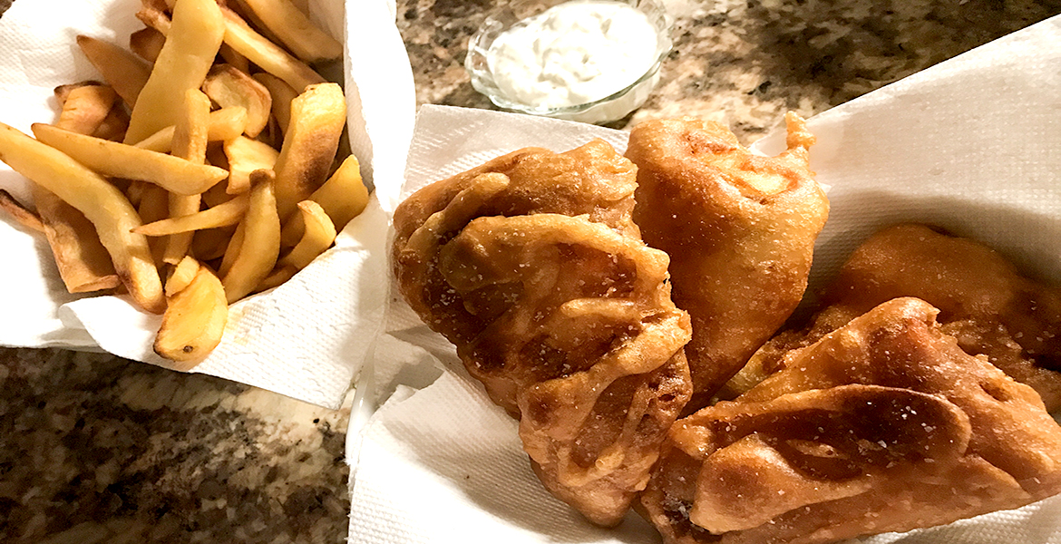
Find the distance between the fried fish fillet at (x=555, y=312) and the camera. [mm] approx. 266 mm
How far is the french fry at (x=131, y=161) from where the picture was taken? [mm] approx. 327 mm
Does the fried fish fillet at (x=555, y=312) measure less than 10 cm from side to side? yes
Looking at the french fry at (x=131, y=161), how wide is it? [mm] approx. 11 mm
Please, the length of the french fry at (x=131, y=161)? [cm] approx. 7.4 cm
